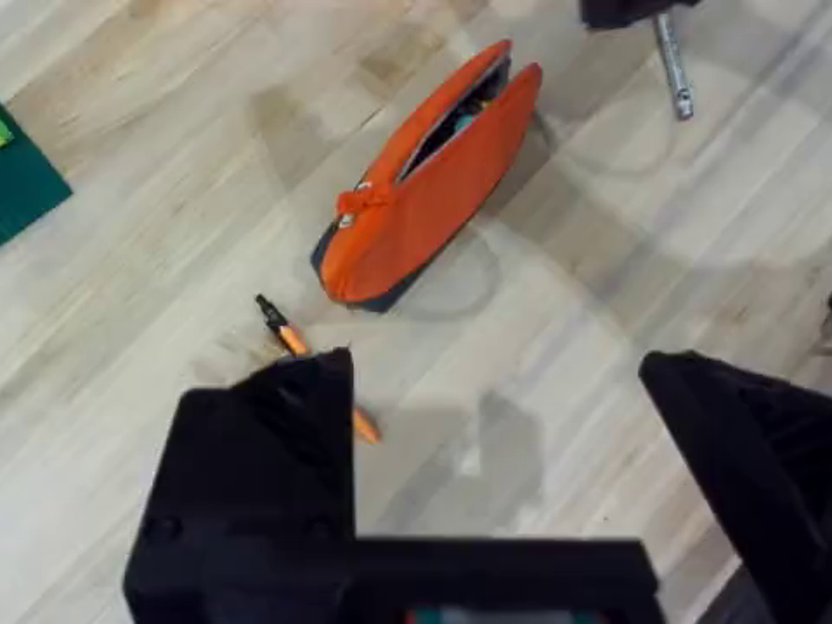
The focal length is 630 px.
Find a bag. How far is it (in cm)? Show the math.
Pixel: (430, 174)
Edges: (328, 295), (528, 64)
Apparent size = sqrt((528 - 328)**2 + (295 - 64)**2) = 306 px
True size ~ 22.2 cm
Distance from the camera = focal length * true size / apparent size = 630 * 22.2 / 306 = 45.7 cm
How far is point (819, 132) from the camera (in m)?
0.55
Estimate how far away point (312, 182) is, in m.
0.52
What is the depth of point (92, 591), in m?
0.45
